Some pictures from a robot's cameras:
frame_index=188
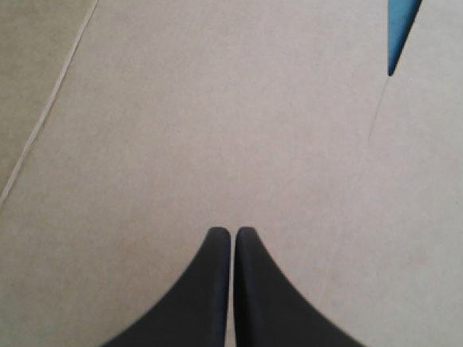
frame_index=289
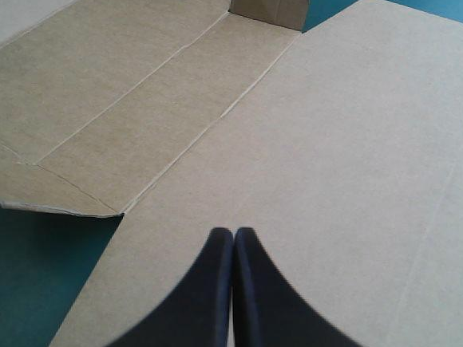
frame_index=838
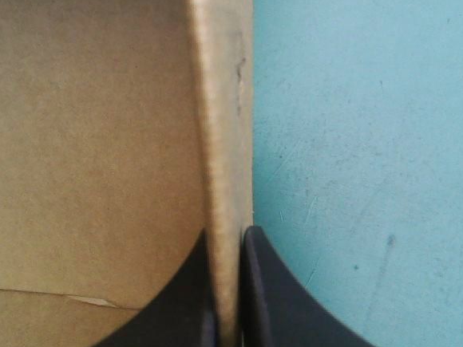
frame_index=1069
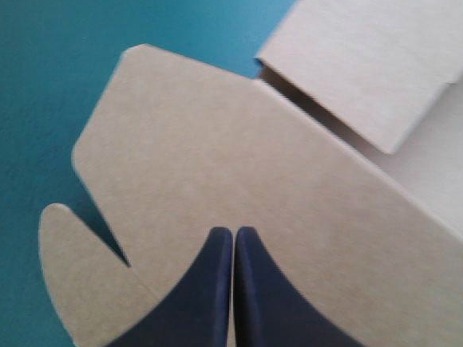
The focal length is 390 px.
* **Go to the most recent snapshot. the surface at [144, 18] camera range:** 40.2 cm
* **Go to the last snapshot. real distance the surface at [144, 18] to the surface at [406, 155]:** 28.5 cm
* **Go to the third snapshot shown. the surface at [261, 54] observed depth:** 39.0 cm
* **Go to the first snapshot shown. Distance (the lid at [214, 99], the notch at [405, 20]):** 13.5 cm
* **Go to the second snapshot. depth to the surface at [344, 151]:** 32.2 cm
